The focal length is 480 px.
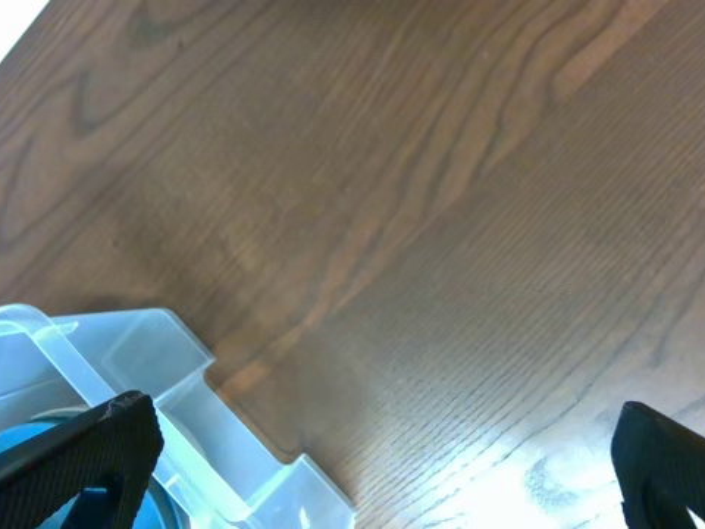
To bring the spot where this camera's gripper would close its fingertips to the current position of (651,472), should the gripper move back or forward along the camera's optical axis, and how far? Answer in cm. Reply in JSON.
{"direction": "back", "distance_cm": 1.8}

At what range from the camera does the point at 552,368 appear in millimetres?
334

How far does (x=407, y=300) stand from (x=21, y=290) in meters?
0.341

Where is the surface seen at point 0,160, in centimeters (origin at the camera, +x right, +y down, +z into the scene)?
(-30.6, -9.1, 43.0)

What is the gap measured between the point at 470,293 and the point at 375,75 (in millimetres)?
175

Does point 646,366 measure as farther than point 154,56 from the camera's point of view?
No

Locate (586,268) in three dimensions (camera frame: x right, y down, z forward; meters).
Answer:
(0.164, 0.003, 0.324)

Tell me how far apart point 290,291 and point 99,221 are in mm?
178

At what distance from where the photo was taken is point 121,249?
1.339ft

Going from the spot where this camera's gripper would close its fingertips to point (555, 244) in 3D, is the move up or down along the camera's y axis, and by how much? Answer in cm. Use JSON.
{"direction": "up", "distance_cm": 4.8}

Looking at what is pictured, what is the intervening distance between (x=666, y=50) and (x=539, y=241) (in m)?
0.151

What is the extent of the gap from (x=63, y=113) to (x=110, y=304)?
16.6cm

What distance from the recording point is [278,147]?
1.218 feet

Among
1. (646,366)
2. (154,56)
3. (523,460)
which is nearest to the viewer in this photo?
(646,366)

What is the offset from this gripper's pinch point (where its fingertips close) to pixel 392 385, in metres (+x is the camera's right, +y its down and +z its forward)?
(0.026, 0.058, 0.267)

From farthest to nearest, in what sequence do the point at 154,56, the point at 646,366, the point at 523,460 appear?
the point at 154,56 → the point at 523,460 → the point at 646,366

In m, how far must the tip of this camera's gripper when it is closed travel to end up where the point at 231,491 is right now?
0.217

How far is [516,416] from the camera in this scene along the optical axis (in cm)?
34.2

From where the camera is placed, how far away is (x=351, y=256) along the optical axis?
363 millimetres

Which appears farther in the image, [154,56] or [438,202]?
[154,56]

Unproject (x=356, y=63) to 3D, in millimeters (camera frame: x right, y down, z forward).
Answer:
(3, -149, 353)

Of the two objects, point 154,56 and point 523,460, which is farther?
point 154,56

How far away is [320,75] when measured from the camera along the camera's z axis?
360mm

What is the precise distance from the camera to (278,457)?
38.8cm

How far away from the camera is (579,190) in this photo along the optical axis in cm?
32.2

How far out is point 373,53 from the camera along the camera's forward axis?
0.350 m

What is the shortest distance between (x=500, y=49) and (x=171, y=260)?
30.1 centimetres
